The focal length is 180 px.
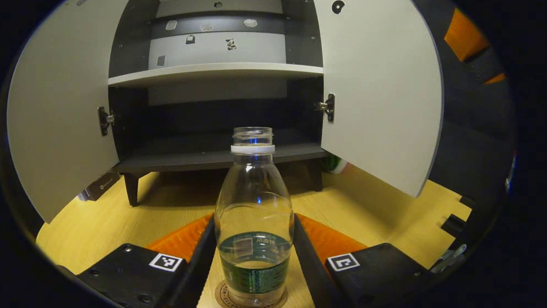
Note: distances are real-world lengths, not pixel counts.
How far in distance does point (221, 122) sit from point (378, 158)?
18.64 inches

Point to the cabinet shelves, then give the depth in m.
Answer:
[214, 72], 0.277 m

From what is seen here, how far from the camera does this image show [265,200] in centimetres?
11.2

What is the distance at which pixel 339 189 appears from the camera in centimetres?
44.8

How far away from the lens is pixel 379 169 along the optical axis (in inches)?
9.22

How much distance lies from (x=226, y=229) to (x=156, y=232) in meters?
0.274

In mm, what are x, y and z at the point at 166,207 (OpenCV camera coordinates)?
(-248, 150, 342)

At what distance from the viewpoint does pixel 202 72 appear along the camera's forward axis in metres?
0.272

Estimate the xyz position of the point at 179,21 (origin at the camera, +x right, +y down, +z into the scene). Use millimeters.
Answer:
(-314, -524, 372)

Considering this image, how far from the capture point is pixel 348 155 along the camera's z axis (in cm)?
30.1

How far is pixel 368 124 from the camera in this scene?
24.5 centimetres

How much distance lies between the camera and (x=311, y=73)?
33.3cm

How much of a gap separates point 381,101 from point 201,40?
1.883 ft

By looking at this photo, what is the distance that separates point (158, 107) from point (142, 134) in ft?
0.404

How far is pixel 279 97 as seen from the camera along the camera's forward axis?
583 mm

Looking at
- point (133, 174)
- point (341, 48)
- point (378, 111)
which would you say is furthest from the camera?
point (133, 174)

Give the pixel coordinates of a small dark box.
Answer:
(100,186)

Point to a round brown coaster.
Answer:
(233, 304)

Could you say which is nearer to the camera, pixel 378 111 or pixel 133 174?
pixel 378 111

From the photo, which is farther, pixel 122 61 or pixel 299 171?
pixel 299 171
